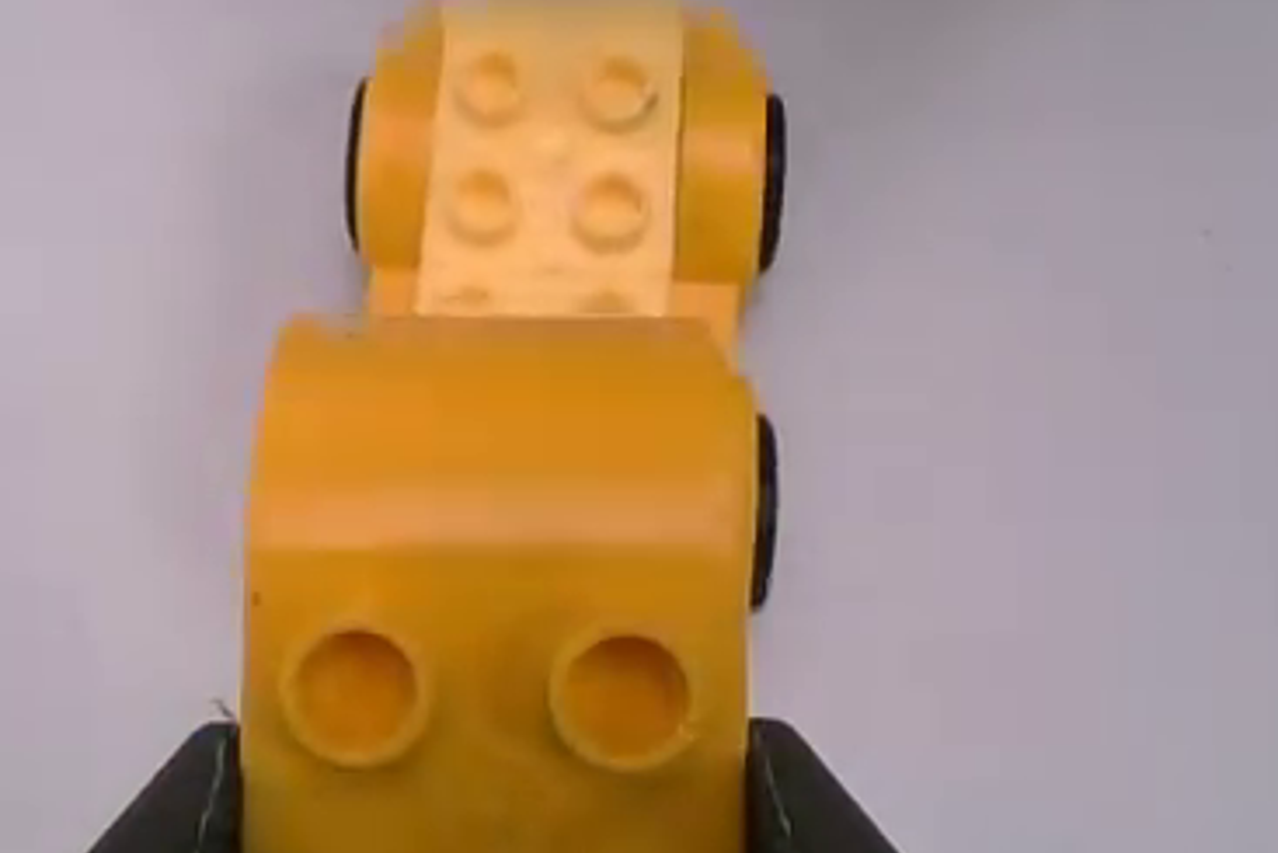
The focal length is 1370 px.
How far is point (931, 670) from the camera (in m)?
0.186
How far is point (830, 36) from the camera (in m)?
0.219
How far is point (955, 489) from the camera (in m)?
0.194
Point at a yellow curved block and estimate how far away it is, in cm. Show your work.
Location: (506, 510)
Endpoints: (241, 724), (743, 731)
Span in the image = sqrt((743 - 241)^2 + (731 - 724)^2) = 502 px
Real span ≈ 3.0 cm
Depth = focal length * real span / span in the image = 1370 * 3.0 / 502 = 8.2 cm
